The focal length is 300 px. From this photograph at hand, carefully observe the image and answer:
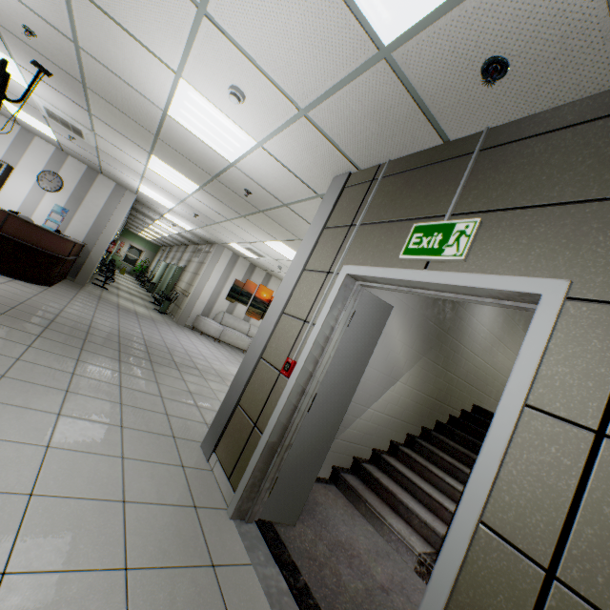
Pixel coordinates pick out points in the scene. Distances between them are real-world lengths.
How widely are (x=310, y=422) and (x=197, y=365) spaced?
4.52 metres

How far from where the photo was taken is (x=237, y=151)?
13.1 feet

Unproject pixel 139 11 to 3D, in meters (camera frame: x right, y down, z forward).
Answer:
(-1.37, -2.42, 2.52)

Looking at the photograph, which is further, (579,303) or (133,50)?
(133,50)

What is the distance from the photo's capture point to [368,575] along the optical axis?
7.95ft

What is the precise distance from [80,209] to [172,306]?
490 cm

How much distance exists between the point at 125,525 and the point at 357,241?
2.56m

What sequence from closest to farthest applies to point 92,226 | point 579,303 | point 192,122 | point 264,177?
point 579,303 → point 192,122 → point 264,177 → point 92,226

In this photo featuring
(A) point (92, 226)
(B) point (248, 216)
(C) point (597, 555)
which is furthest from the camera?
(A) point (92, 226)

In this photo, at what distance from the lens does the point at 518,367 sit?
1.31 metres

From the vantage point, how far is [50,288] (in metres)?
7.01

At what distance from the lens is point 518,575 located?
1.08 m

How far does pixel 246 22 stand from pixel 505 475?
3093 millimetres

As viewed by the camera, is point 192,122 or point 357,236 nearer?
point 357,236

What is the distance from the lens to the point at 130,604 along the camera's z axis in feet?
4.66

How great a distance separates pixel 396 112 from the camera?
7.55 ft

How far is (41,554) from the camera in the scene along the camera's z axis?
4.76 ft

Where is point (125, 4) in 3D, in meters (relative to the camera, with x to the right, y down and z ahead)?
(-1.48, -2.48, 2.51)

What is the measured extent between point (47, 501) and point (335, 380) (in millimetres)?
1995

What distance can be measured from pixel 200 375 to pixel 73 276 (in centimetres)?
650

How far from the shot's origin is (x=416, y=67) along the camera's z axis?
6.28ft

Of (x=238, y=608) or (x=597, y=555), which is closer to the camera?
(x=597, y=555)

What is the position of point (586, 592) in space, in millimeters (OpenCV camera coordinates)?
(877, 895, 950)
